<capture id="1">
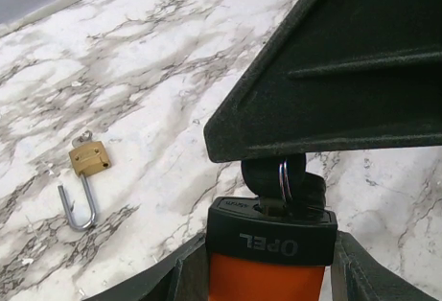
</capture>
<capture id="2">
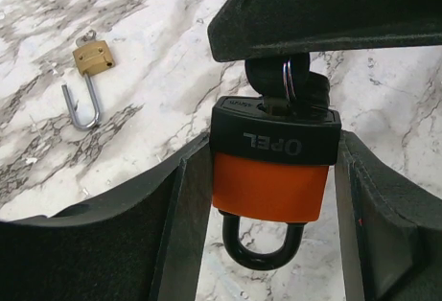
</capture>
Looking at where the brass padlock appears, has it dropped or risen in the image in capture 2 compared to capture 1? risen
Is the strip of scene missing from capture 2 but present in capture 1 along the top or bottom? top
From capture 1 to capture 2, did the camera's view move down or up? down
